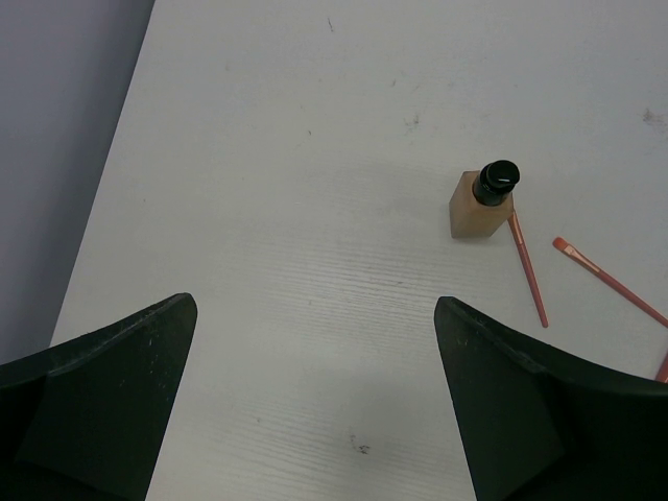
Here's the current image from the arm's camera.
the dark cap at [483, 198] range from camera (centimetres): 25.9
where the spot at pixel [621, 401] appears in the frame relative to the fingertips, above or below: below
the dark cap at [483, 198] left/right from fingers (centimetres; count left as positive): -10.3
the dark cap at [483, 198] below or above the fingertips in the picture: above
